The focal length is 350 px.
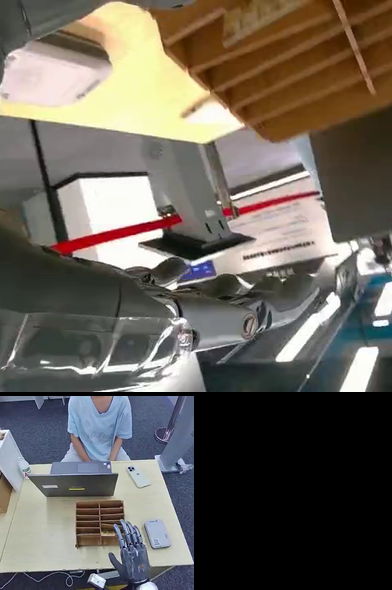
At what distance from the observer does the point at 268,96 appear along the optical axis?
1.030 feet

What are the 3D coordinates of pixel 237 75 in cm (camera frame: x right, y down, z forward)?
(3.3, -9.4, 27.3)

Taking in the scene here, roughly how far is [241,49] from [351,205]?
188 millimetres

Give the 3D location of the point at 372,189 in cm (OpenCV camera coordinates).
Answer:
(17.1, -0.6, 32.7)

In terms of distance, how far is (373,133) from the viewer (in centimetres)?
33.0

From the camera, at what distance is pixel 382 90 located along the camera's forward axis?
0.292 metres

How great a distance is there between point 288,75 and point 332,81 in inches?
1.60

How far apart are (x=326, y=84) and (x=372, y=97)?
4.5 cm

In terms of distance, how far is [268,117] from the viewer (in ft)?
1.045

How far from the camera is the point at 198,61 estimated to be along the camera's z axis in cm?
25.8

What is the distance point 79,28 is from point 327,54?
0.674ft

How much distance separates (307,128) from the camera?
1.083 ft

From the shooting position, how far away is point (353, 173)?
1.109 ft

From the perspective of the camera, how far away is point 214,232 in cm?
157.0

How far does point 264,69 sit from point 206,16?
0.250 ft

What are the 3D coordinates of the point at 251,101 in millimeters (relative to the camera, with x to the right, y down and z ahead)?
(51, -86, 319)

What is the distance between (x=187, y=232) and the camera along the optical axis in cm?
160.0
